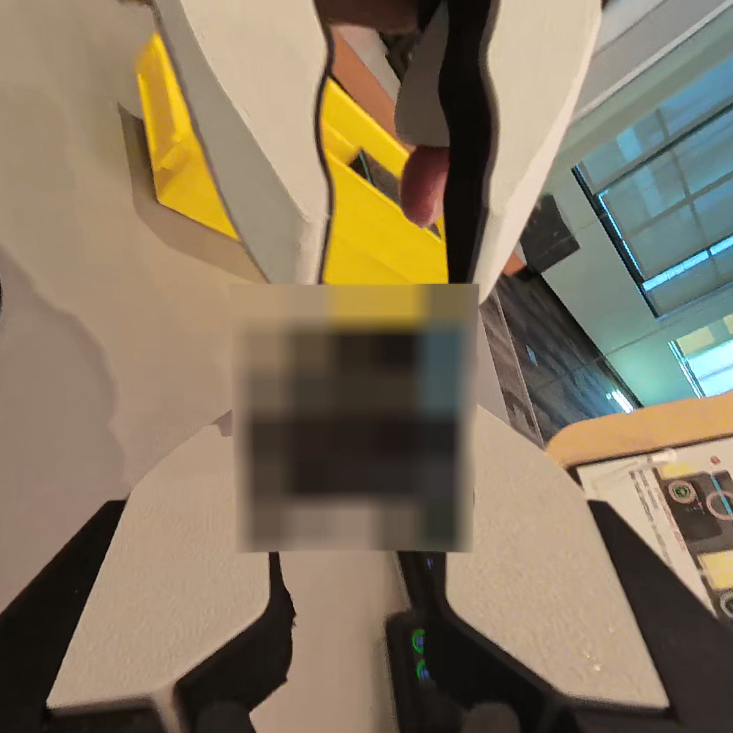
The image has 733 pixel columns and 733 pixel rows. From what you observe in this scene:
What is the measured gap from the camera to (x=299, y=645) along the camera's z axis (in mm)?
263

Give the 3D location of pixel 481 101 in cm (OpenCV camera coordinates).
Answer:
(2.0, -4.5, 10.0)

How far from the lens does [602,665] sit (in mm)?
61

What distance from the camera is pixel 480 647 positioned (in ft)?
0.21

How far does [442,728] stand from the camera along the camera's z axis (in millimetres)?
270

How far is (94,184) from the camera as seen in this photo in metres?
0.33

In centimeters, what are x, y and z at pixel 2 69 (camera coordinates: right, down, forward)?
(-20.6, -16.2, 31.6)

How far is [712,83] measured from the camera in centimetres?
435.9

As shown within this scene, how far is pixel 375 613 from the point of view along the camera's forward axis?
322 mm

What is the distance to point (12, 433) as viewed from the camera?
0.695 feet

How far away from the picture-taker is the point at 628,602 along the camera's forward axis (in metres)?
0.07
